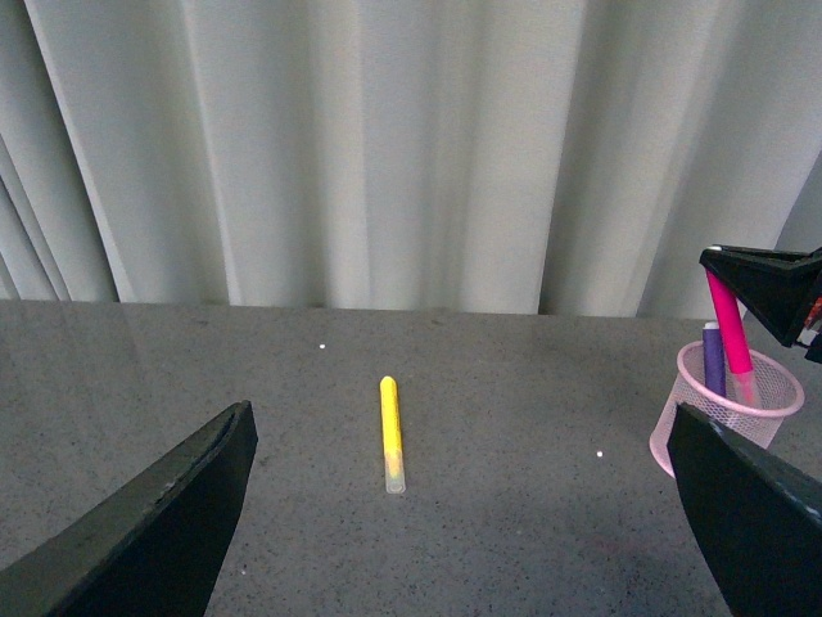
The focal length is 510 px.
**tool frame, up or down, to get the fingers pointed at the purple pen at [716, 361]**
down

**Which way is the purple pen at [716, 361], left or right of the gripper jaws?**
right

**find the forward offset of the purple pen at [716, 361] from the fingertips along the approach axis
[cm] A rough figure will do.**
26

